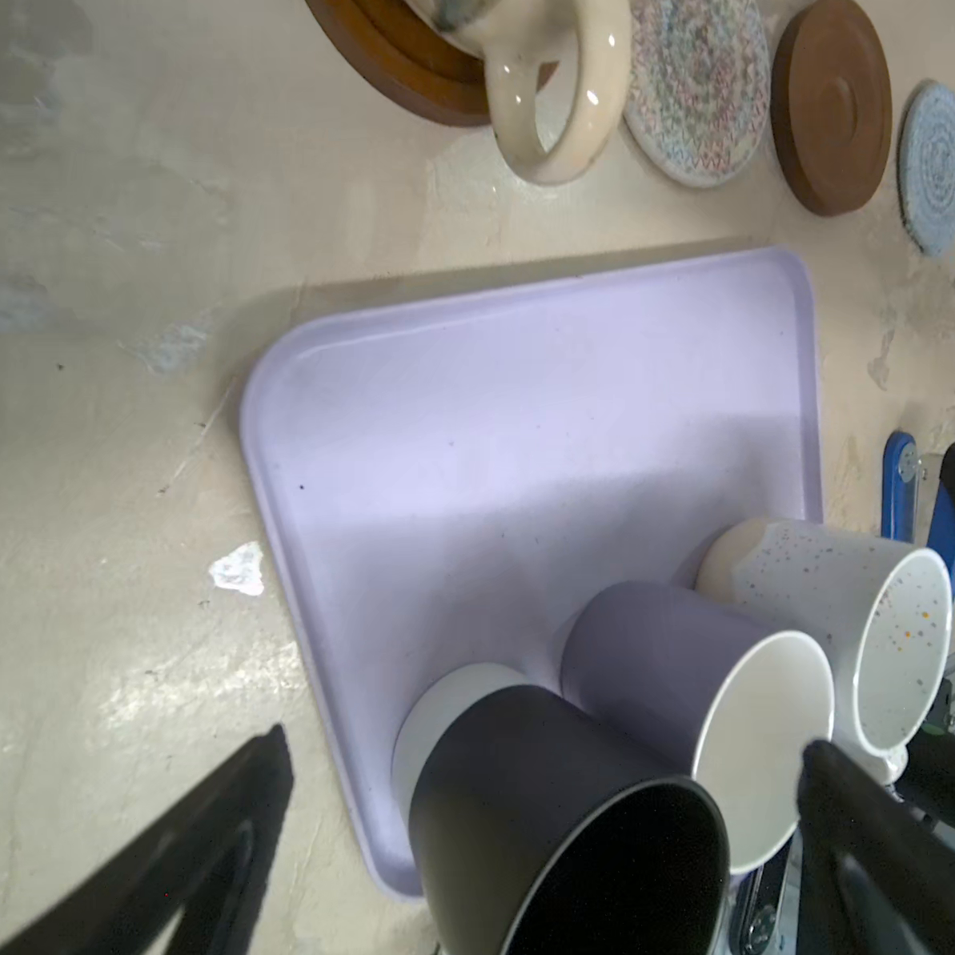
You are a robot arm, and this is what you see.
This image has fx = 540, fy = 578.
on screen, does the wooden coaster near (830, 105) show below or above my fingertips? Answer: above
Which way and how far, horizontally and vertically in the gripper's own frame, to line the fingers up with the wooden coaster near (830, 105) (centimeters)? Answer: right by 16.3 and up by 12.2
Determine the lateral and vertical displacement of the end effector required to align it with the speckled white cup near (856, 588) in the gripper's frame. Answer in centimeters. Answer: right by 13.6 and down by 6.2
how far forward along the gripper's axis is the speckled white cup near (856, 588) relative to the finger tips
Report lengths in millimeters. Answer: 124
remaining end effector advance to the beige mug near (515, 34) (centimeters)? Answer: 12.7
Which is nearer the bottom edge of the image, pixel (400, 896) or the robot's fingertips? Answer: pixel (400, 896)
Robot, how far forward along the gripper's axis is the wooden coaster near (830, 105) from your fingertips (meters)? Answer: 0.299
